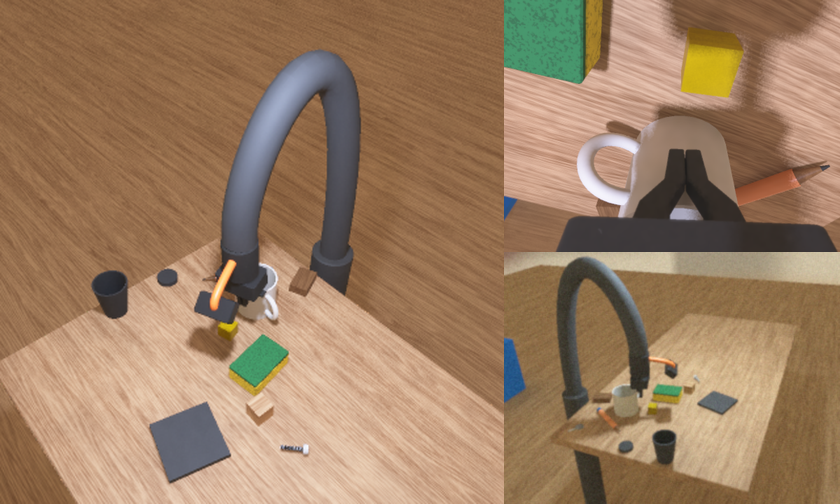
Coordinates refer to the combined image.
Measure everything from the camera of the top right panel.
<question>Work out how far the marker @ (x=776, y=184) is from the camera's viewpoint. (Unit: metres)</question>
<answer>0.203 m</answer>
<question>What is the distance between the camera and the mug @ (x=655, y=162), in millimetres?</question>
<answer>143 mm</answer>
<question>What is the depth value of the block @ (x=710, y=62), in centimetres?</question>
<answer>11.9 cm</answer>
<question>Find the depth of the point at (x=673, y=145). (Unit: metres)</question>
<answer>0.151 m</answer>
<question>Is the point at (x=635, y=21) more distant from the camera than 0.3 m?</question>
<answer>no</answer>
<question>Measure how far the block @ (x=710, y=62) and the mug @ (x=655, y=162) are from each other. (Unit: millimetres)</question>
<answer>68 mm</answer>
